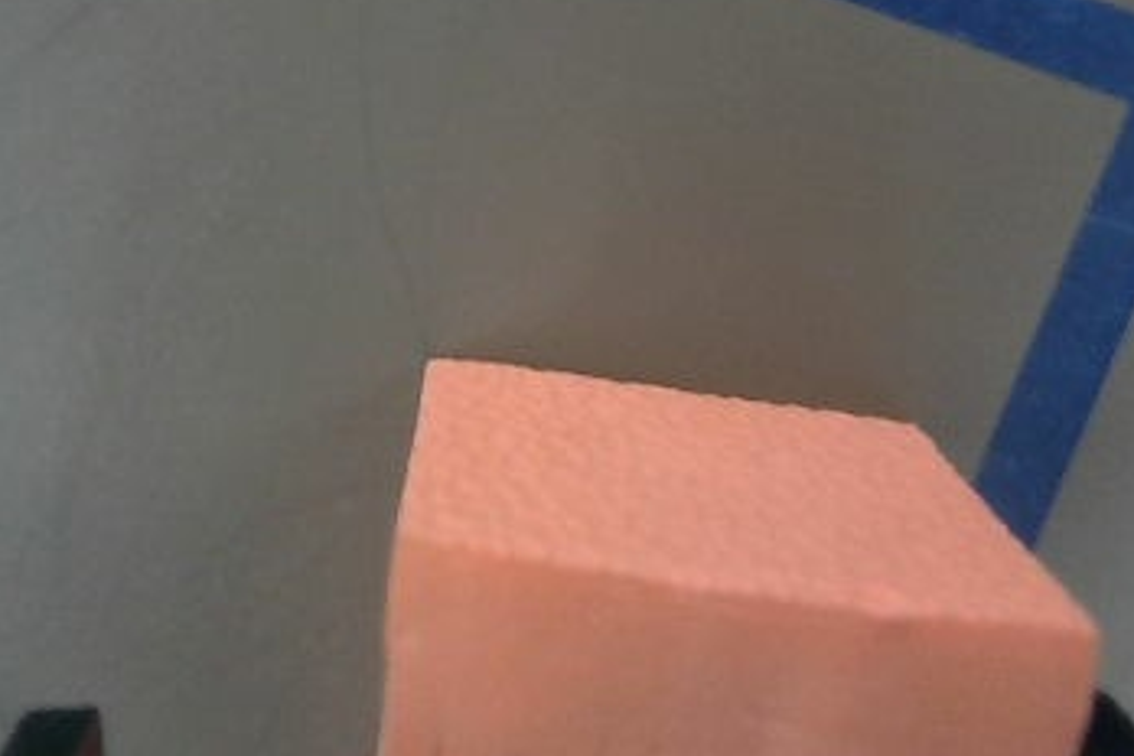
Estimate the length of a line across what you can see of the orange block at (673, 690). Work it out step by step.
True span ≈ 5.7 cm
Endpoints: (389, 661), (1079, 732)
Span in the image = sqrt((1079 - 389)^2 + (732 - 661)^2) = 694 px
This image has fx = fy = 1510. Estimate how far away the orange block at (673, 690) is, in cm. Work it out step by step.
Distance = focal length * true span / span in the image = 1510 * 5.7 / 694 = 12.4 cm
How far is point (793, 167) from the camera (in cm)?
17.8
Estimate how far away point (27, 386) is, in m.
0.186
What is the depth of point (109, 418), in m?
0.186
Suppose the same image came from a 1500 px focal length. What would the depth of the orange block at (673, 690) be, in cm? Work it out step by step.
Distance = focal length * true span / span in the image = 1500 * 5.7 / 694 = 12.3 cm
